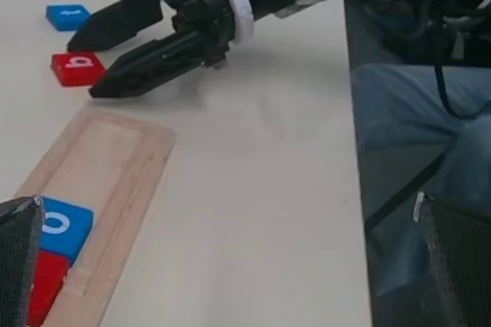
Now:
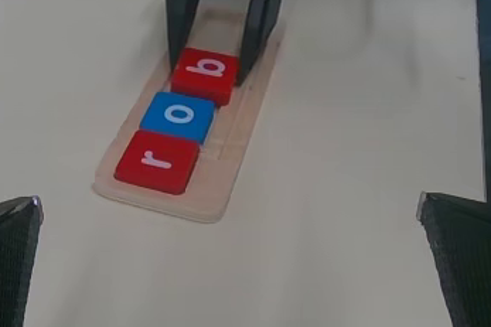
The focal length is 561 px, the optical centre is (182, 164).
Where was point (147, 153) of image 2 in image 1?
hidden
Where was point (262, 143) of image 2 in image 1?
[138, 272]
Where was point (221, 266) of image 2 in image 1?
out of view
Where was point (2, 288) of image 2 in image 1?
on the gripper
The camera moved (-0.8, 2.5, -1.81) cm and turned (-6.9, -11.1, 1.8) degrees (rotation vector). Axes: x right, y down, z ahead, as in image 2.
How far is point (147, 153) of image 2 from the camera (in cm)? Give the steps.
In image 1: hidden, so can't triangulate
Depth ≈ 22.6 cm
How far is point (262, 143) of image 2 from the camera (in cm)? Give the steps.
In image 1: (138, 272)
Lens distortion: small
With the camera's turn undone = (138, 272) rotated by (6.9, 11.1, -1.8) degrees = (249, 203)
Disparity in y = 203 − 143 = 60 px
Pixels from centre = 203 − 164 = 39 px
Depth = (focal length × move down − pixels from centre × move ahead) ÷ disparity = (561 × 2.5 − 39 × (-1.81)) ÷ 60 = (1402.5 − (-70.59)) ÷ 60 = 1473.09 ÷ 60 = 24.6 cm
